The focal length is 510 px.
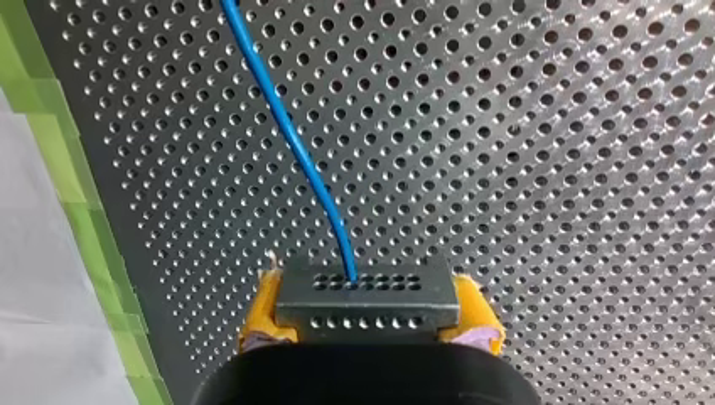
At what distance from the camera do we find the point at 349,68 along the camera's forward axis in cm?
35.1

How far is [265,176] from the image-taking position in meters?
0.402

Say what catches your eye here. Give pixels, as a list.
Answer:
- connector [368,297]

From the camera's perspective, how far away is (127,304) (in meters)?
0.503

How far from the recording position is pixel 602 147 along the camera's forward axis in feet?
1.155

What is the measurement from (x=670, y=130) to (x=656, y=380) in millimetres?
239

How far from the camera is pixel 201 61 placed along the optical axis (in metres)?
0.360

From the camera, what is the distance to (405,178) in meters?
0.384

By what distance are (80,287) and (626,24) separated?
0.514 m

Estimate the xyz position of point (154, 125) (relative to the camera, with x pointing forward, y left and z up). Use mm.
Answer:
(393, 158, 70)

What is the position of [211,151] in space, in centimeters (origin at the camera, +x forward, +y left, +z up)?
(39.6, 11.5, 5.1)

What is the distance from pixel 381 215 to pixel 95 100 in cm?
23.7

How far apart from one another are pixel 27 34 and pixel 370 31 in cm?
25.1

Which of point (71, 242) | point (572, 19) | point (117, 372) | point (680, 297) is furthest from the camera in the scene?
point (117, 372)

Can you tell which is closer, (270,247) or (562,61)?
(562,61)

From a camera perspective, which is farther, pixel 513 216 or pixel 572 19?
pixel 513 216

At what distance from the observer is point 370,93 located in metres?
0.354

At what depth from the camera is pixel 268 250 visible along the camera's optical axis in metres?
0.444
